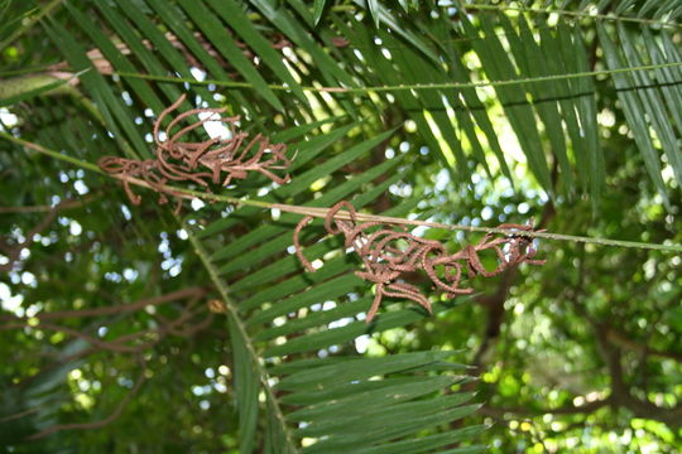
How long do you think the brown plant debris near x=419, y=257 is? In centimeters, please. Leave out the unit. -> 23.0
